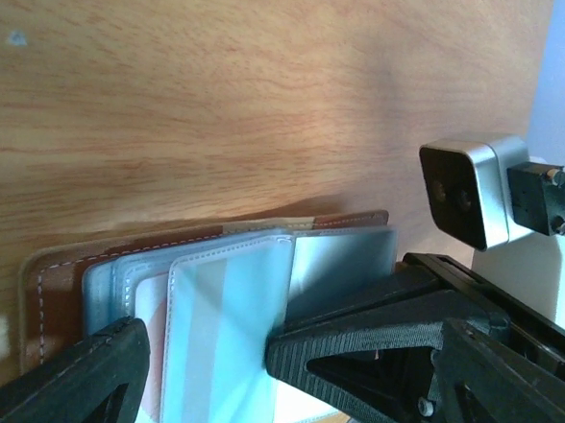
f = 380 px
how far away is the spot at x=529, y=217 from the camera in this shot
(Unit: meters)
0.129m
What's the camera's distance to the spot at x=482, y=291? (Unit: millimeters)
156mm
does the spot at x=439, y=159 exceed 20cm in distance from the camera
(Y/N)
N
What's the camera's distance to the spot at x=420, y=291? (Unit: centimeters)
15.7cm
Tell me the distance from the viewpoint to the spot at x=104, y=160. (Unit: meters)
0.093m
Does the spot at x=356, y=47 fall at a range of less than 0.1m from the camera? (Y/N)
N
